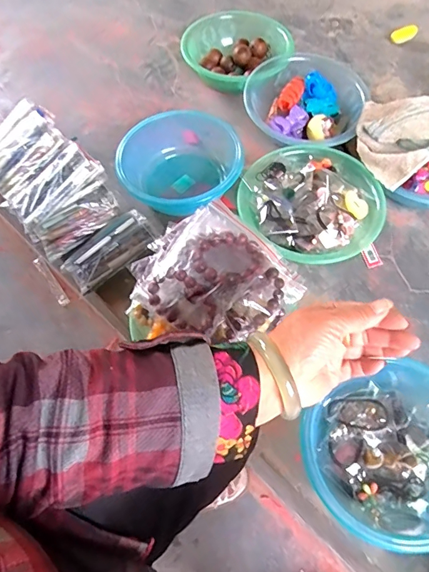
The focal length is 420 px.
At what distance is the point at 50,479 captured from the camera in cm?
27.0

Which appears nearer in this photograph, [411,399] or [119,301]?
[411,399]

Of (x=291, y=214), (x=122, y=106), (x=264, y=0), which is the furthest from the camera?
(x=264, y=0)

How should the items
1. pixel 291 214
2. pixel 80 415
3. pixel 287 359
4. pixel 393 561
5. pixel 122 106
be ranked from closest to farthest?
pixel 80 415
pixel 287 359
pixel 393 561
pixel 291 214
pixel 122 106

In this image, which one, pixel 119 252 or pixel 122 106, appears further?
pixel 122 106

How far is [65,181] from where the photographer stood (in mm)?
695

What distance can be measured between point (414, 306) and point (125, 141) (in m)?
0.575

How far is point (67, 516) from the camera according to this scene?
0.338 metres

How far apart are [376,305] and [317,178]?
42.7cm

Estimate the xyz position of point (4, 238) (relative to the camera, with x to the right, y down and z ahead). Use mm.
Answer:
(-515, -116, 1021)

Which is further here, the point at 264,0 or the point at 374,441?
the point at 264,0

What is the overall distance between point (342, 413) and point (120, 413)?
0.399m

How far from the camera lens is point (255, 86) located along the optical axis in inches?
32.79

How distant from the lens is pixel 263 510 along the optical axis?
71.2 cm

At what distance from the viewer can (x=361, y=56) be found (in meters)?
0.979

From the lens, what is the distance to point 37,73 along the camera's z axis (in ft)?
3.384

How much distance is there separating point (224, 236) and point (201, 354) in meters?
0.249

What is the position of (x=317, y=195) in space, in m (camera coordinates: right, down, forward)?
(0.168, -0.148, 0.681)

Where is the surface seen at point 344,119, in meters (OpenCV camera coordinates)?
(0.263, -0.336, 0.840)

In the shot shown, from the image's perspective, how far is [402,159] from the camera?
675 mm

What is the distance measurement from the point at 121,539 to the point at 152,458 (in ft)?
0.366

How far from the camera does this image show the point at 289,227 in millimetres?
667

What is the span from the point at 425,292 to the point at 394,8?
80.8cm
